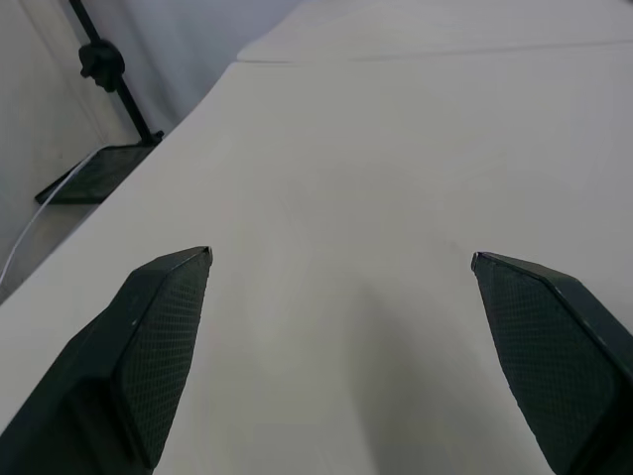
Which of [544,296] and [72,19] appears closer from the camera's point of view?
[544,296]

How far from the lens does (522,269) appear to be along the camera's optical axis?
8.1 centimetres

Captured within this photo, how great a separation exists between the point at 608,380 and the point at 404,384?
6.2cm

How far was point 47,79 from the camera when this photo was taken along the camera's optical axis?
81.5 cm

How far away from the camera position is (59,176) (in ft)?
2.750

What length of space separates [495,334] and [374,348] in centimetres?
4.4

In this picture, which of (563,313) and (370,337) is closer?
(563,313)

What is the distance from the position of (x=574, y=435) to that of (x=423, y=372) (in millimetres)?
51

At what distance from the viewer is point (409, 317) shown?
12.9 cm

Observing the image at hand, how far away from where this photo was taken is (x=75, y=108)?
2.825 ft

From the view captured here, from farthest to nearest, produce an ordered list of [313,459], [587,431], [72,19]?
[72,19], [313,459], [587,431]

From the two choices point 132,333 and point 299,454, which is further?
point 299,454

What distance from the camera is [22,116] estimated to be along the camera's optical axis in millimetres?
781

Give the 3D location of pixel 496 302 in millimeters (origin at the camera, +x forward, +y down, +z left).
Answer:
(90, 15, -42)

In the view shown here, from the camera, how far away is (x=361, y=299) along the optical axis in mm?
141

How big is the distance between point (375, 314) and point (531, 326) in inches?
2.49

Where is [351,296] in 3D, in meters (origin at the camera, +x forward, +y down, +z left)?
(0.143, 0.022, -0.013)

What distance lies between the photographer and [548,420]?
0.070 metres

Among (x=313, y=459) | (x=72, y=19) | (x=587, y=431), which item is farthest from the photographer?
(x=72, y=19)

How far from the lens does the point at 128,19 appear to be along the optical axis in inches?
36.74

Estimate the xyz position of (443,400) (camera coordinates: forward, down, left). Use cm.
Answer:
(10.3, 4.3, -3.4)

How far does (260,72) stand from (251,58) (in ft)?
0.138

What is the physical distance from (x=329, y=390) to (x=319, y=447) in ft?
0.055
